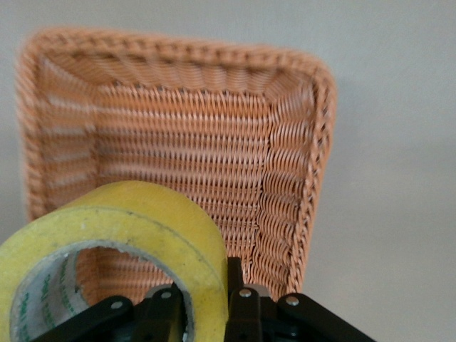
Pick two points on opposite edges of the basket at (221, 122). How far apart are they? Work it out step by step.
Real size: about 24.4 cm
Edges: (19, 120), (320, 182)
Size in the image = sqrt((320 - 19)^2 + (182 - 120)^2) = 307 px
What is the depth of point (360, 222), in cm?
30.6
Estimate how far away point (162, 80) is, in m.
0.25
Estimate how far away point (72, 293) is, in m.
0.16
